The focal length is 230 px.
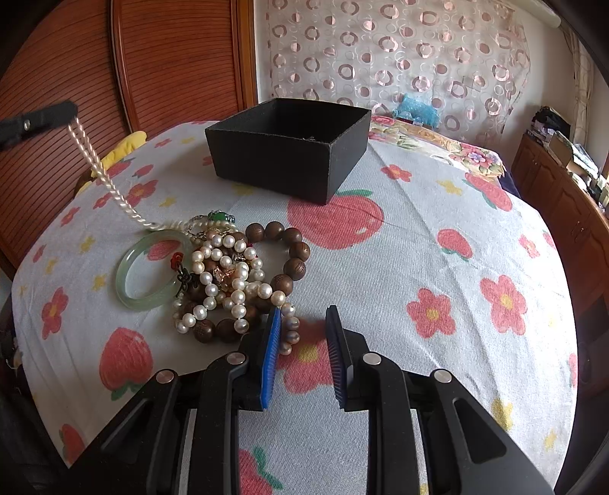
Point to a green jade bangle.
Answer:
(150, 272)

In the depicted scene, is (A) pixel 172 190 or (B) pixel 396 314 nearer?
(B) pixel 396 314

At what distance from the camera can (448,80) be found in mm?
1177

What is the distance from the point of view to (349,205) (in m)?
0.193

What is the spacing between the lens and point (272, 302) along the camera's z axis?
4.84 inches

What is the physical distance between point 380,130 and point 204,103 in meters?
0.903

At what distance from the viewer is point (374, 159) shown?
25.1 cm

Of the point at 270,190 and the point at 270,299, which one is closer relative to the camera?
the point at 270,299

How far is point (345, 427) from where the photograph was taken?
90 mm

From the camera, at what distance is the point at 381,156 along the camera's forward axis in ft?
0.841

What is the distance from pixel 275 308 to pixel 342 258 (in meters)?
0.064

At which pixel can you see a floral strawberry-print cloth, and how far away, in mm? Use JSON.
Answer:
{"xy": [437, 248], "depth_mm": 162}

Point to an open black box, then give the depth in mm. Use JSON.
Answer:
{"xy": [289, 147], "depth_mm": 163}

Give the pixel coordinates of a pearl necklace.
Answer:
(104, 179)

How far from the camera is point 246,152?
0.186 m

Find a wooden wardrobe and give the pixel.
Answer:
[133, 65]

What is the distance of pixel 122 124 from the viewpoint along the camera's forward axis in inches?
23.42

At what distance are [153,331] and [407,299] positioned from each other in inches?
6.37

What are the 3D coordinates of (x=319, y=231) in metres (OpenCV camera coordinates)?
(0.012, -0.019, 0.174)

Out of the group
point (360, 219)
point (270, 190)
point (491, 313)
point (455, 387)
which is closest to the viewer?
point (455, 387)

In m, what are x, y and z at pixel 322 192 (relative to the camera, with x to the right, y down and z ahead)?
(0.015, -0.051, 0.181)

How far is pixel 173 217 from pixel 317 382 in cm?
18.1

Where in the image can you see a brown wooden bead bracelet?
(285, 251)
